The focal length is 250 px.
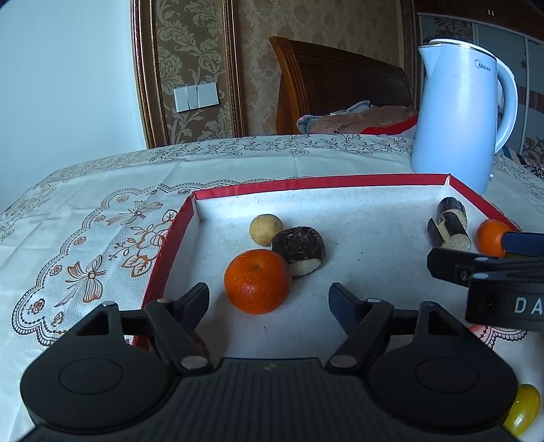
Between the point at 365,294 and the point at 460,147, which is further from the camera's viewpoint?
the point at 460,147

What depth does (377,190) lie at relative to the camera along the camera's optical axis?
264 mm

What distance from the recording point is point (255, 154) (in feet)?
1.443

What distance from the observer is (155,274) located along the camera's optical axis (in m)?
0.155

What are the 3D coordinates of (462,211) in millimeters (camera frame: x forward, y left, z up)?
(193, -185, 14)

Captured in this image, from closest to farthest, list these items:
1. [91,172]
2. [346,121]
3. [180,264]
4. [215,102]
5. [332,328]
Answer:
[332,328]
[180,264]
[91,172]
[215,102]
[346,121]

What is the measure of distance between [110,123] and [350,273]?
871 mm

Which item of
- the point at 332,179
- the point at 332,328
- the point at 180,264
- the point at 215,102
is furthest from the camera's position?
the point at 215,102

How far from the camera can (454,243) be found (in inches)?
6.67

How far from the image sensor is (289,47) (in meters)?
0.983

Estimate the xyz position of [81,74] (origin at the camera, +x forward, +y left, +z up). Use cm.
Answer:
(55.1, 61.9, 50.1)

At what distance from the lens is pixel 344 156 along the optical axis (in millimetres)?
420

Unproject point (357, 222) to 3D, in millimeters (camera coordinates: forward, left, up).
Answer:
(243, -88, 3)

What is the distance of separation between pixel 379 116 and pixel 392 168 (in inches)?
41.45

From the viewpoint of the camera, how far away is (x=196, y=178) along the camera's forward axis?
369mm

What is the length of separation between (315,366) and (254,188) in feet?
0.687

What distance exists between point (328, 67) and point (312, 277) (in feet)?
4.426

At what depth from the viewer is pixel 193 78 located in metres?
0.781

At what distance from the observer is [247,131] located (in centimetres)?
109.9

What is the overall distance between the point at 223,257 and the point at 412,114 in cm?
182.9

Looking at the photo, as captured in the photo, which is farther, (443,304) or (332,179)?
(332,179)

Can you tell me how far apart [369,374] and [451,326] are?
44 millimetres

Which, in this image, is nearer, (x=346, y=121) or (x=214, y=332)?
(x=214, y=332)
